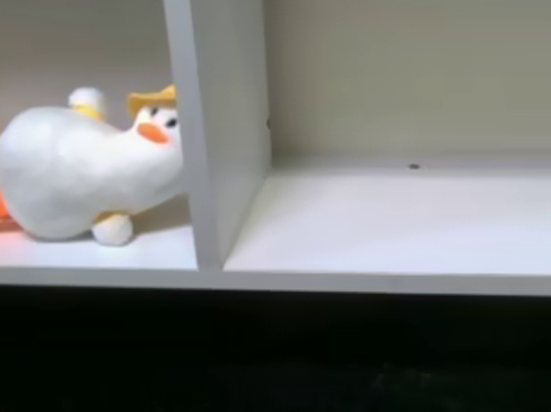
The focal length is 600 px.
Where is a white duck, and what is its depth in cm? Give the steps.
Location: (86, 174)
Opposite edges: (46, 107), (51, 237)
Span in the image = √((51 − 46)² + (237 − 107)²) = 130 px
True span ≈ 7.6 cm
Depth = focal length × true span / span in the image = 600 × 7.6 / 130 = 35.1 cm
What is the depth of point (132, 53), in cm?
44.1
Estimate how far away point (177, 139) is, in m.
0.339
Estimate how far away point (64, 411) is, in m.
0.355
